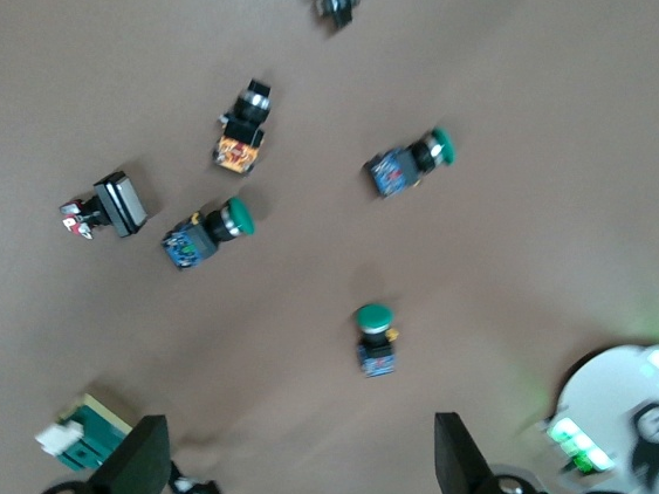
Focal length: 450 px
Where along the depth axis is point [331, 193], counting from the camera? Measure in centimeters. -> 44.4 centimetres.
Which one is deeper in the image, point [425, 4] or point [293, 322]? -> Point [293, 322].
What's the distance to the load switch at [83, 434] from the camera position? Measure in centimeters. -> 43.3 centimetres.
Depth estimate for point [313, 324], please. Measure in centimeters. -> 49.3 centimetres.
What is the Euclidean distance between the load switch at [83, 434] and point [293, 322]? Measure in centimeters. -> 23.0 centimetres.
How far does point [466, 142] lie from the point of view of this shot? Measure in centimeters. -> 45.4 centimetres.
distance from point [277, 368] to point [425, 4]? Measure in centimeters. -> 39.1 centimetres.
